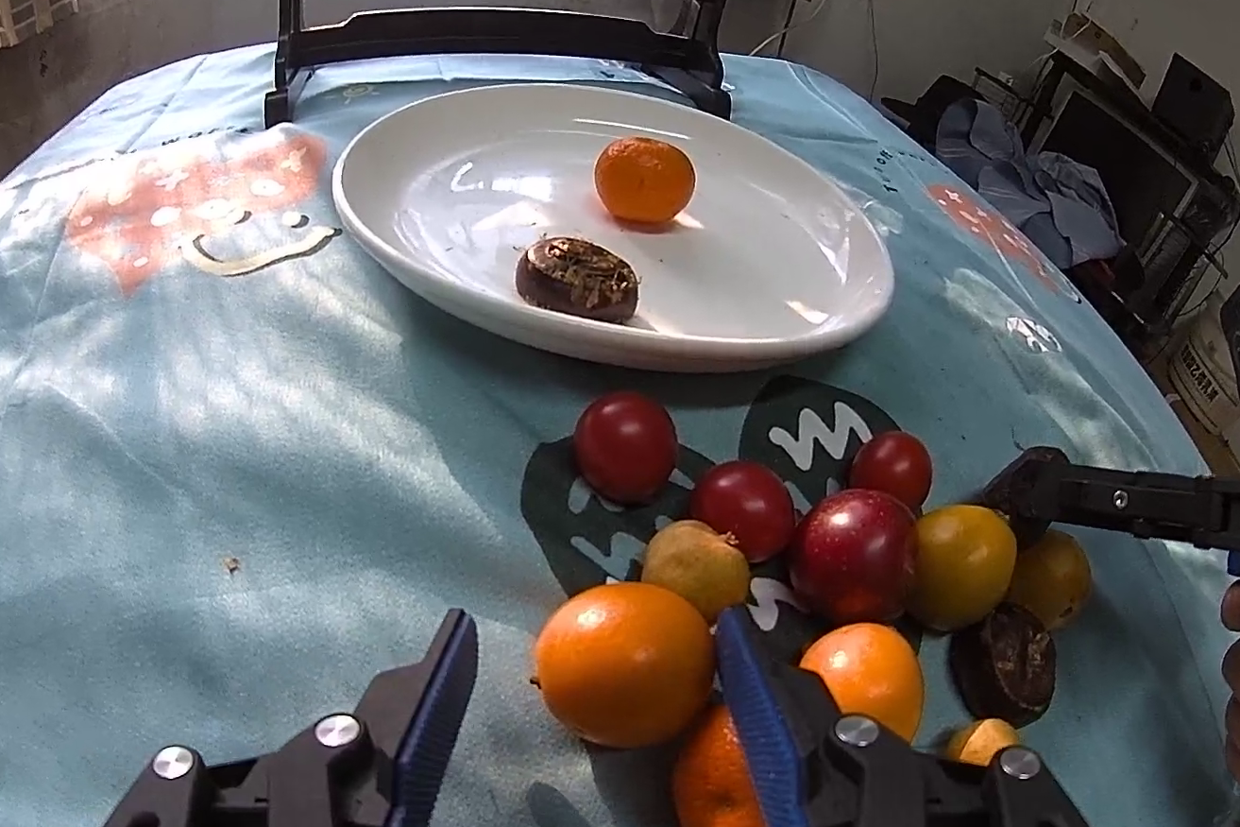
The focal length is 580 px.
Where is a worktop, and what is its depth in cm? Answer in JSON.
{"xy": [217, 460], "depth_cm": 14.9}
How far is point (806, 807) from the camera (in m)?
0.063
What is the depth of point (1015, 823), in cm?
4.8
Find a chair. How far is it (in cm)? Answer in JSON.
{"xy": [501, 33], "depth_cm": 36.1}
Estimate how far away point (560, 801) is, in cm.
11.8
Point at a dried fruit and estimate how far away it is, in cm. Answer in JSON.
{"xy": [575, 281], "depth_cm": 18.6}
